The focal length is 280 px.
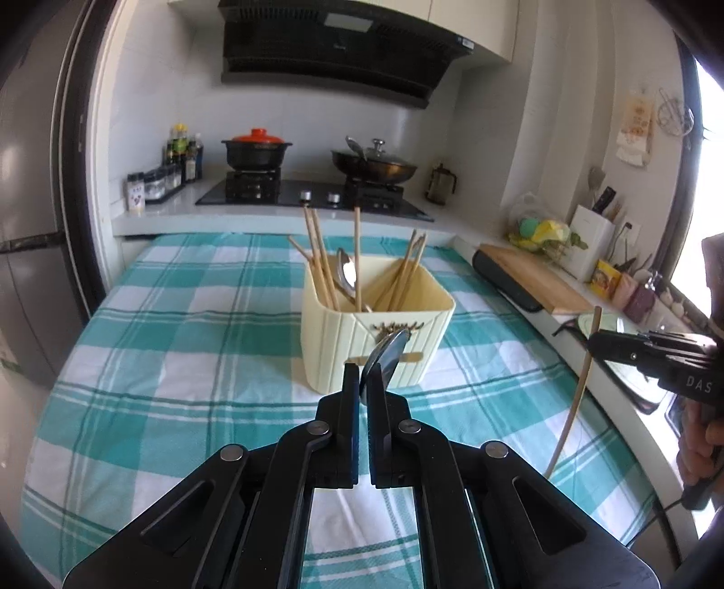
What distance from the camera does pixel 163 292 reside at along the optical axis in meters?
0.413

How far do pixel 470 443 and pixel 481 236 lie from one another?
75.2cm

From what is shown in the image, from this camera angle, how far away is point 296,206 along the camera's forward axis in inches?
29.49

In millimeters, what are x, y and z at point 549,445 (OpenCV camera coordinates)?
(262, 200, 281)

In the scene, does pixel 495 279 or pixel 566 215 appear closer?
pixel 495 279

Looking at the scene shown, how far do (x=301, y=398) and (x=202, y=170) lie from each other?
1.133 metres

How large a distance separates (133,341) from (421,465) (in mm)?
419

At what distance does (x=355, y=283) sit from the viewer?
35.2 centimetres

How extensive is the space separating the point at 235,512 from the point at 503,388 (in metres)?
0.414

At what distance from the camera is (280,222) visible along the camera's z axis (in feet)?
2.189

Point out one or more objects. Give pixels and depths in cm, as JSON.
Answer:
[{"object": "tablecloth", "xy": [180, 363], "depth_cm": 30.2}, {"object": "spoon", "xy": [387, 351], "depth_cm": 13.1}, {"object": "holder", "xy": [335, 349], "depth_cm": 27.8}]

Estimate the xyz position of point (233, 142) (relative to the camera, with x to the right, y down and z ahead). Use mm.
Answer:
(-399, -498, 720)

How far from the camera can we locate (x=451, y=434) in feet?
0.970

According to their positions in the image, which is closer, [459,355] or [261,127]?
[459,355]

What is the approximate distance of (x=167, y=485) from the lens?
174 mm

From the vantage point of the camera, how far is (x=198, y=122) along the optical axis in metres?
0.857

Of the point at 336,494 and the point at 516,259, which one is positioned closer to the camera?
the point at 336,494

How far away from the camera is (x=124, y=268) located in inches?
23.38
